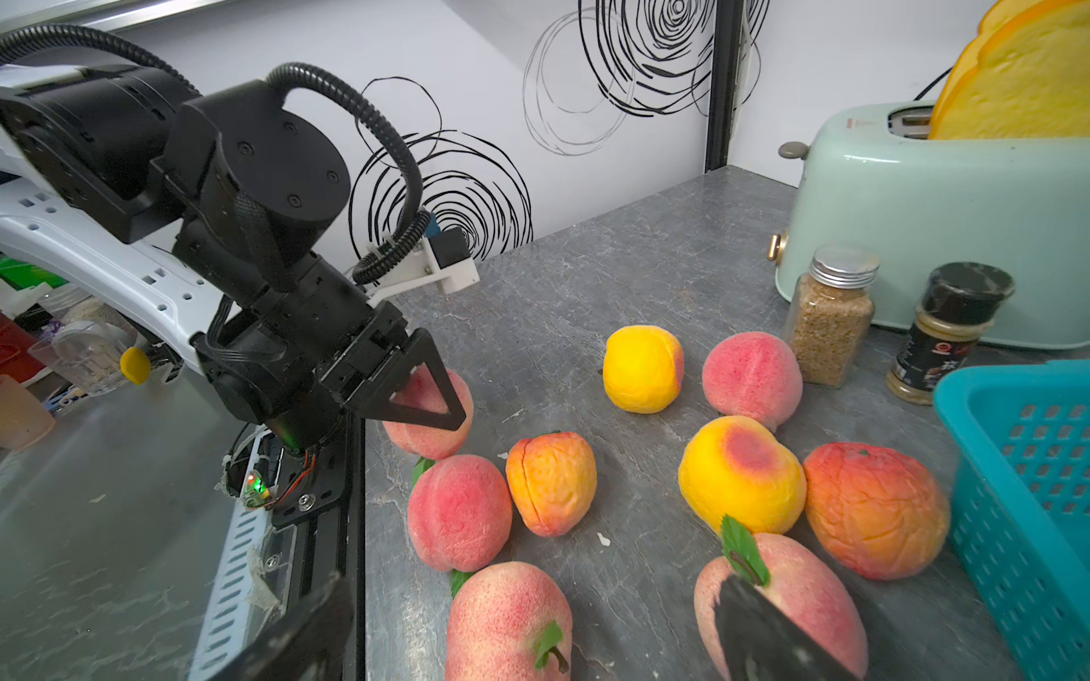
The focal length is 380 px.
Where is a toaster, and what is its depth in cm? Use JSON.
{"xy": [933, 202], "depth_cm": 29.5}
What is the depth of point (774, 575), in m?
0.203
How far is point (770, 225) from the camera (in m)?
0.554
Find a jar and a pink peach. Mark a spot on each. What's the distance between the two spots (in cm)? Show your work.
Jar: pixel (830, 313), depth ≈ 30.3 cm
Pink peach: pixel (751, 367), depth ≈ 29.7 cm
Gap in the image plane ≈ 7.8 cm
Depth gap = 30.3 - 29.7 = 0.6 cm
Distance = √(gap in the image plane² + depth gap²) = √(7.8² + 0.6²) = 7.8 cm
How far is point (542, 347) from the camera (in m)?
0.465
